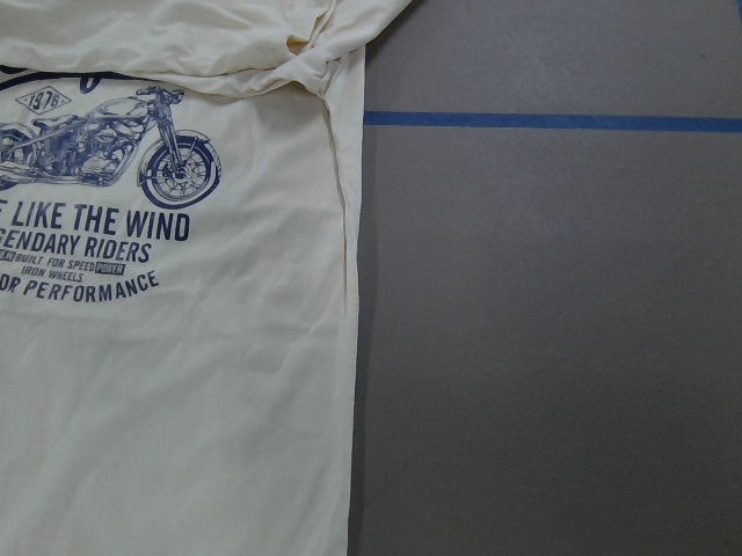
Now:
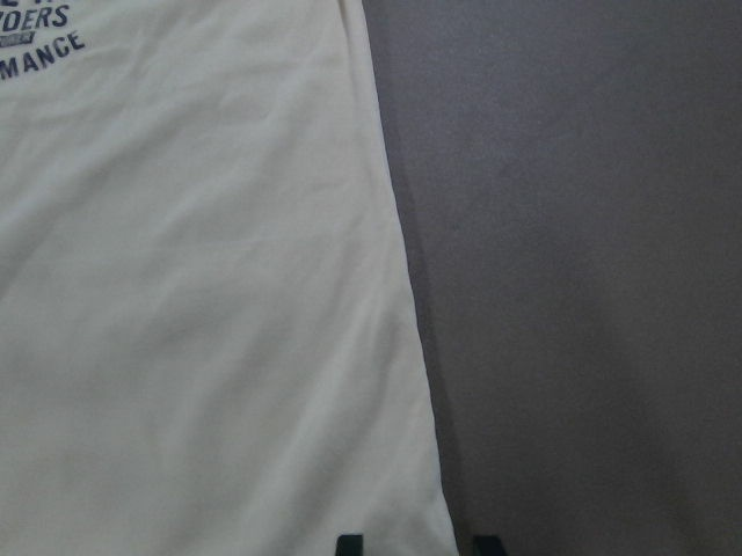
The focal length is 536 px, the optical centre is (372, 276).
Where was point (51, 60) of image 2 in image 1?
[135, 292]
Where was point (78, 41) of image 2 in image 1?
[154, 280]
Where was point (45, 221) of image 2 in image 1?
[119, 427]
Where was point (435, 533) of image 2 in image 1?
out of view
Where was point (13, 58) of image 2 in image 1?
[109, 285]
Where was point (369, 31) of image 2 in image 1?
[362, 307]
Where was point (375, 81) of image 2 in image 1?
[358, 354]
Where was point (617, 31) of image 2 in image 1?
[544, 343]
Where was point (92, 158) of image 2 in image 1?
[154, 382]
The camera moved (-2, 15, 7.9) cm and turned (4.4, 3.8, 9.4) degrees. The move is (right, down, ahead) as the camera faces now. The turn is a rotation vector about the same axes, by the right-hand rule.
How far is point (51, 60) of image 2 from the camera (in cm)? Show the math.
Same point in image 1: (135, 292)
Lens distortion: small
Corrected for the turn = (135, 292) rotated by (-4.4, -3.8, -9.4) degrees = (99, 378)
Shift in y = 378 - 60 = 318 px
Pixels from centre = 378 - 276 = 102 px
Depth = (focal length * move down - pixels from centre * move ahead) / shift = (536 * 15 - 102 * 7.9) / 318 = (8040 - 805.8) / 318 = 7234.2 / 318 = 22.7 cm
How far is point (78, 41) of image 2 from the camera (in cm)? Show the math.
Same point in image 1: (154, 280)
Lens distortion: small
Corrected for the turn = (154, 280) rotated by (-4.4, -3.8, -9.4) degrees = (117, 362)
Shift in y = 362 - 41 = 321 px
Pixels from centre = 362 - 276 = 86 px
Depth = (focal length * move down - pixels from centre * move ahead) / shift = (536 * 15 - 86 * 7.9) / 321 = (8040 - 679.4) / 321 = 7360.6 / 321 = 22.9 cm
